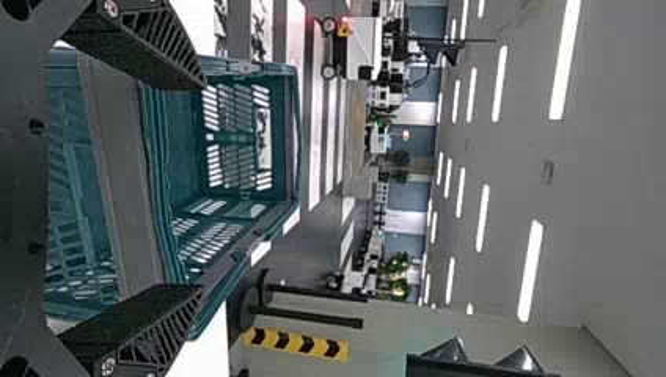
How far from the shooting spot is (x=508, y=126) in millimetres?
5220

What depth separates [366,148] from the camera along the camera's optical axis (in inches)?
367.25

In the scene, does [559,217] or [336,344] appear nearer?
[336,344]

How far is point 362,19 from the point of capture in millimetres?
4052

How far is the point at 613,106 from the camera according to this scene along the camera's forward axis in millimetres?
2690

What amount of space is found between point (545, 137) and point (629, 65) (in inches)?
53.69

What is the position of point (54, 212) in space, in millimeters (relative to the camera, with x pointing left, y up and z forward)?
(197, -18, 238)

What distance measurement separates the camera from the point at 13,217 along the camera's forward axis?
0.121 m

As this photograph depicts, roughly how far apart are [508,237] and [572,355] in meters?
2.562

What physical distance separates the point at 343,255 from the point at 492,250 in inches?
127.54

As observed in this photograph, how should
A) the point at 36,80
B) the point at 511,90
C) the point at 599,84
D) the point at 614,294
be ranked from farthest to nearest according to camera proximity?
the point at 511,90 > the point at 599,84 > the point at 614,294 > the point at 36,80

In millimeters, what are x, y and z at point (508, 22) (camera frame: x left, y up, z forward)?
(-2934, 2759, 5665)

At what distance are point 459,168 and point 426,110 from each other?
3895mm

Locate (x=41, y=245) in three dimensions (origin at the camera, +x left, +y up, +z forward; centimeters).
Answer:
(10.9, -2.2, 12.6)

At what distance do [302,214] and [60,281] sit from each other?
12.258 ft

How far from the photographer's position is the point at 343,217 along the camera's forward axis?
7.178 m

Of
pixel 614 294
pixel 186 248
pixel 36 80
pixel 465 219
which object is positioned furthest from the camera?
pixel 465 219

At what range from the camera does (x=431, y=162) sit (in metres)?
12.222

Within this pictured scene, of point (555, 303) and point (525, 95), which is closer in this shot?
point (555, 303)

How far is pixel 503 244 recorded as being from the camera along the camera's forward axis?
16.499 ft

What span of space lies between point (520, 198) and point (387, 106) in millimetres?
5492

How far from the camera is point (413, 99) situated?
12284 millimetres

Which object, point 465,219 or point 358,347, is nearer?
point 358,347
